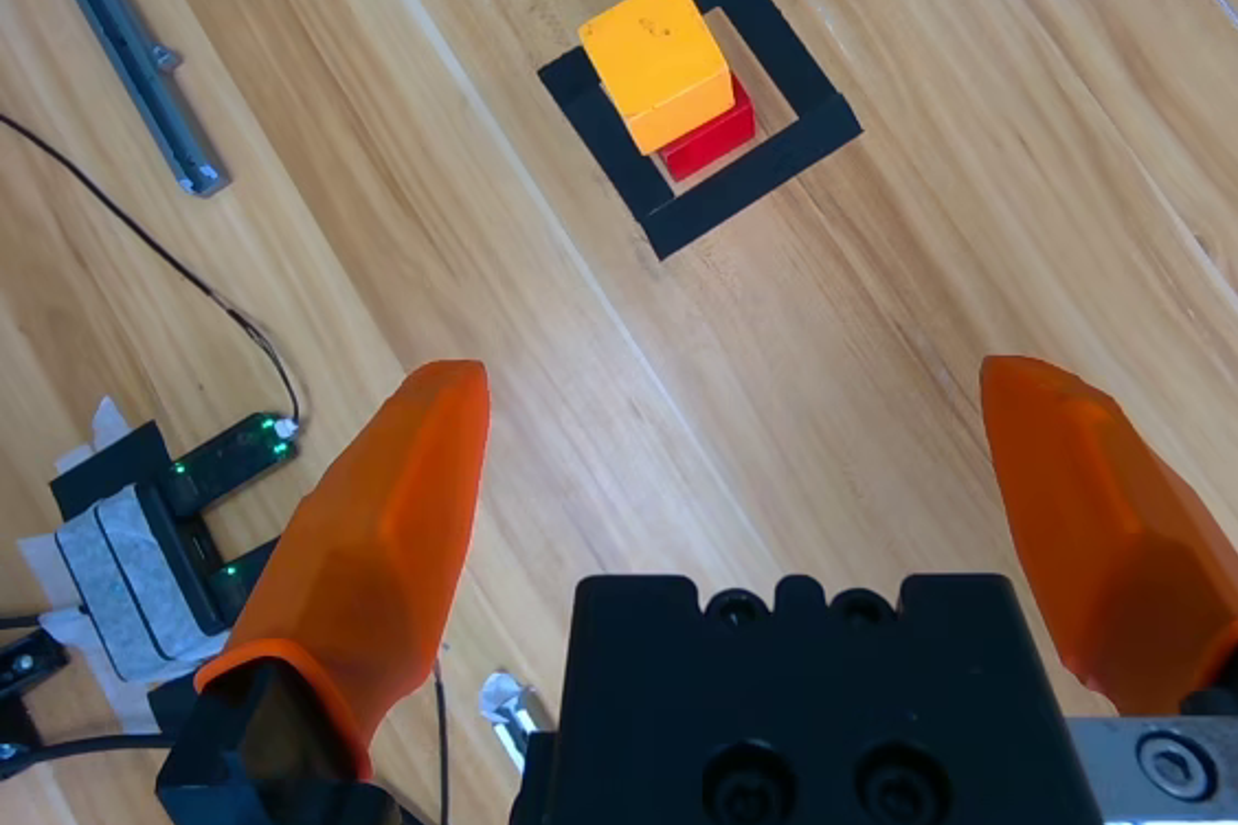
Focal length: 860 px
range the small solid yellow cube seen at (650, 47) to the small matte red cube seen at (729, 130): 6.0 centimeters
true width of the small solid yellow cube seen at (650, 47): 4.0 centimeters
